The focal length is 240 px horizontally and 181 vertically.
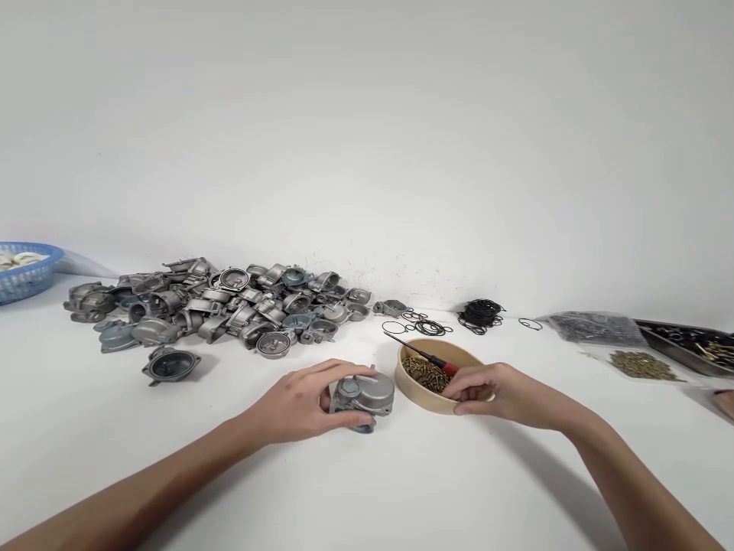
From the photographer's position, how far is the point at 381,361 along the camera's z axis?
1.455ft

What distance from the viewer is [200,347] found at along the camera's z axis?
1.262 ft

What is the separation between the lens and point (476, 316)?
61.4 cm

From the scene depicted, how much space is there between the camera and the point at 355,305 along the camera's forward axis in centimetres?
56.7

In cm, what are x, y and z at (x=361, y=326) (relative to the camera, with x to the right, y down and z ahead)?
(-1.4, 15.0, 53.3)

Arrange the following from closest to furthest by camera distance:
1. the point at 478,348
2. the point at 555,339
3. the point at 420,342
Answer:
the point at 420,342 < the point at 478,348 < the point at 555,339

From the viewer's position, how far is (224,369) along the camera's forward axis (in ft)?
1.16

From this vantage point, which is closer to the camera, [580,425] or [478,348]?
[580,425]

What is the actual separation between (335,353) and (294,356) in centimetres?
7.5

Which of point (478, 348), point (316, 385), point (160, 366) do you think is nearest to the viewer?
point (316, 385)

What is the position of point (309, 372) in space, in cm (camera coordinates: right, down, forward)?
(-7.0, 15.2, 27.6)

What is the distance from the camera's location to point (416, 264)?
594 millimetres

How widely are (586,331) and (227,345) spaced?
2.675 ft

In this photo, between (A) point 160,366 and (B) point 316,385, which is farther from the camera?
(A) point 160,366

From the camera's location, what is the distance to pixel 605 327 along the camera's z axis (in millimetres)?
651

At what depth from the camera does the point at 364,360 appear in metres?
0.43

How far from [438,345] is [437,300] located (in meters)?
0.23

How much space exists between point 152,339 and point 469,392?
0.49 m

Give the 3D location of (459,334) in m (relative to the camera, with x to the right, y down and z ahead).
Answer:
(0.212, 0.182, 0.584)

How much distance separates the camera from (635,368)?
58.5 cm

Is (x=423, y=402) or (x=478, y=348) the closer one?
(x=423, y=402)

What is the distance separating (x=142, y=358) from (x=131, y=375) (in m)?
0.03

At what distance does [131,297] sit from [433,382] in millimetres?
623
